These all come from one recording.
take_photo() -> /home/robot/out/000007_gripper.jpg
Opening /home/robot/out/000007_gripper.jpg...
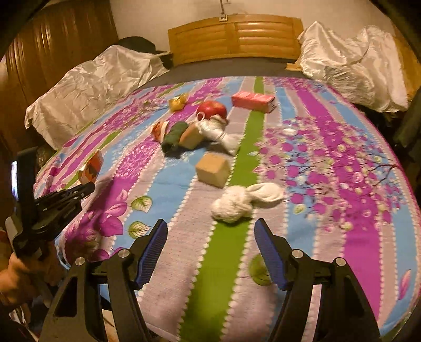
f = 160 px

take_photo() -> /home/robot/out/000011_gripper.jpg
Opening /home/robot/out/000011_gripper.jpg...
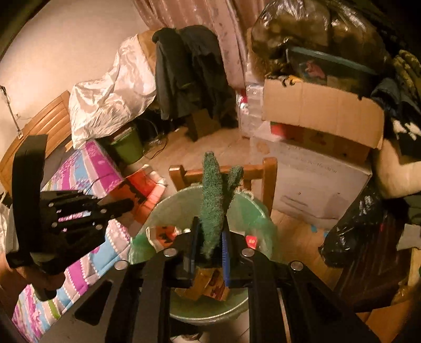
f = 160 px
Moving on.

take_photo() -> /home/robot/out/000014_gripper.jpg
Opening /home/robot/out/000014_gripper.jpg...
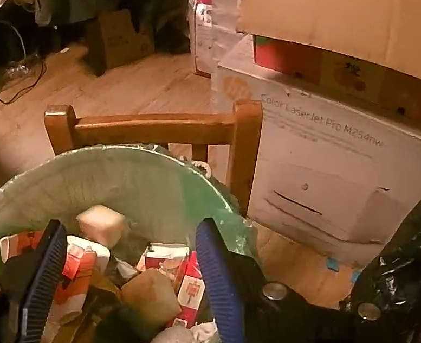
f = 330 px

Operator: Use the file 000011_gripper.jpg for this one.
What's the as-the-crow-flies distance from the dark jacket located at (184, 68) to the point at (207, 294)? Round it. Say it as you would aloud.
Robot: one hundred eighteen centimetres
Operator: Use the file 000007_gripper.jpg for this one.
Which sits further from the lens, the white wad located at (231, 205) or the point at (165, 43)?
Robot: the point at (165, 43)
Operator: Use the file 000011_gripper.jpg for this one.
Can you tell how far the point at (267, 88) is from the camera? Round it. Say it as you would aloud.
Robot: forty-one centimetres
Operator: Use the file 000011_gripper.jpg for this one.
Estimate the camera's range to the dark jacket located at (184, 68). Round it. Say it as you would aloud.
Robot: ninety centimetres
